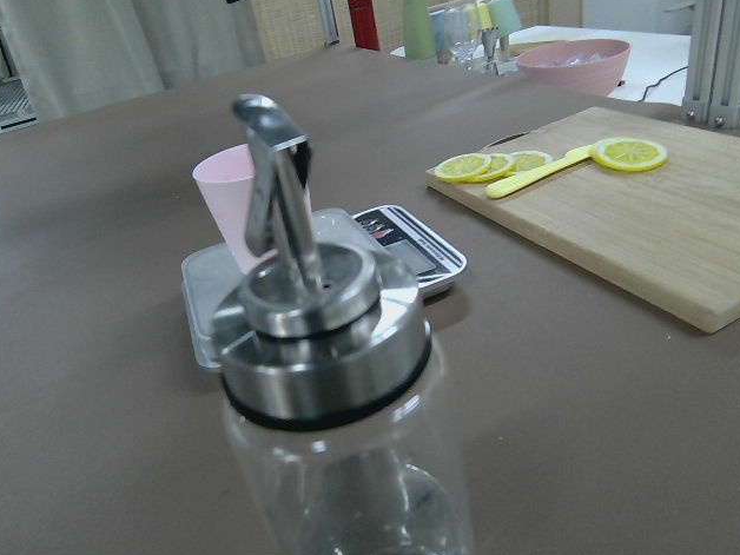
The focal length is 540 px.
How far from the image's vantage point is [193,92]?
4.386 ft

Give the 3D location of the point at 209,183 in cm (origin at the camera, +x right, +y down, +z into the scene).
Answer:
(-10.2, -6.0, 34.4)

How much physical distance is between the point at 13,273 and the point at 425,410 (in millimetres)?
619

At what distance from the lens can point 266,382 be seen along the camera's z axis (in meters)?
0.113

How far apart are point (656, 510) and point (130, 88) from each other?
2.085m

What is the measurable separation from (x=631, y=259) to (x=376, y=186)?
0.305 m

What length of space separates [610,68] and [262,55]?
1528mm

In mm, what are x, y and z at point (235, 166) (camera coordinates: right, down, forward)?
(-100, -82, 403)

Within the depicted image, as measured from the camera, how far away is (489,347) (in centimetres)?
35.1

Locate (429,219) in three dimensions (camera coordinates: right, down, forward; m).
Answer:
(0.057, -0.055, 0.518)

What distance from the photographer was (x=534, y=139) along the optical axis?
59.2 cm

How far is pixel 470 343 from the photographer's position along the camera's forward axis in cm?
35.6

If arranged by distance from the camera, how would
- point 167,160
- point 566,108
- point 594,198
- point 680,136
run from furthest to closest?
point 167,160 → point 566,108 → point 680,136 → point 594,198

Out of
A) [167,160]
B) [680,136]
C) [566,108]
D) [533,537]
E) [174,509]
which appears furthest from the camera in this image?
[167,160]

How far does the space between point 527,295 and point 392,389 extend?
29.0cm

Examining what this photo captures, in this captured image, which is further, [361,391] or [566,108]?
[566,108]

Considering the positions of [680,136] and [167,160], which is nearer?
[680,136]

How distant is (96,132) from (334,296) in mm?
1219

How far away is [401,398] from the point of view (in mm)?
122

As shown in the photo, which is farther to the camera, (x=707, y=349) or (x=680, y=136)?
(x=680, y=136)

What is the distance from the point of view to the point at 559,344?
1.114 ft

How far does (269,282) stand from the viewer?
0.411 ft

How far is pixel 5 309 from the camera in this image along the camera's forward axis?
52.6 cm
